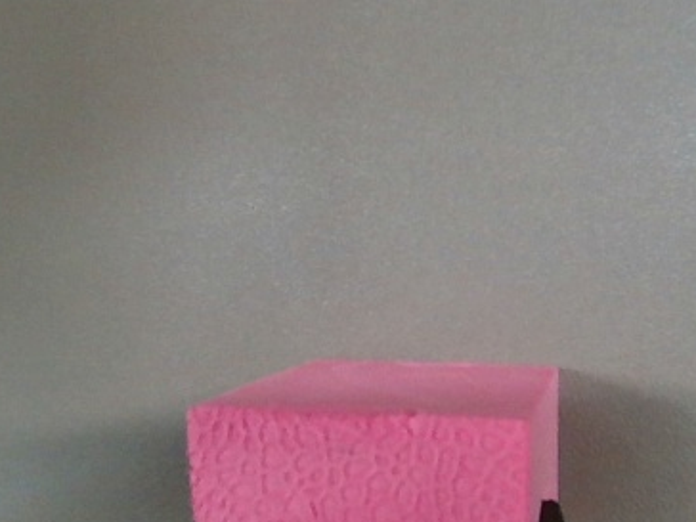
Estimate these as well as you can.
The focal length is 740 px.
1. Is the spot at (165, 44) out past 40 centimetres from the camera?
no
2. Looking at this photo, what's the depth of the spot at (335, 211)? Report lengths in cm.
about 18.7 centimetres
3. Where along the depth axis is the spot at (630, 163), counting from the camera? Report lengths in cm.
about 16.1 centimetres
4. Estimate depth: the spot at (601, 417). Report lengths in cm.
about 16.3 centimetres
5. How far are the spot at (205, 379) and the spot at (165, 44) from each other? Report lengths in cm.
about 9.0 centimetres
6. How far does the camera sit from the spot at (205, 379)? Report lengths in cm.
about 20.0 centimetres
